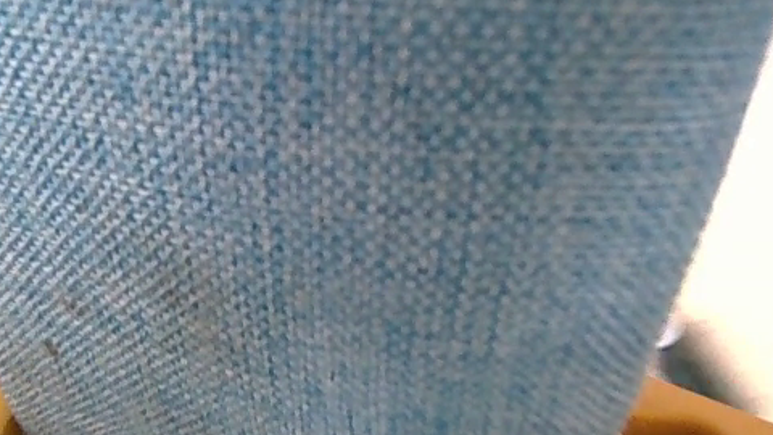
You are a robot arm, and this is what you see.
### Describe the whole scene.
A blue-grey woven fabric surface fills most of the view, very close to the camera, with a few faint darker marks at the lower left. Orange-brown areas show at the bottom corners. The right side is bright and blurry, with a dark grey shape near the lower edge.

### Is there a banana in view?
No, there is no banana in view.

### As seen by the hand camera, should the hand move up or down to line up on the point @ x=295, y=120?
Up.

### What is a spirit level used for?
It is used to check whether a surface is perfectly horizontal or vertical.

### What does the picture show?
It shows a close-up of blue-grey woven fabric, with a bright, blurry background to the right and some orange-brown at the bottom corners.

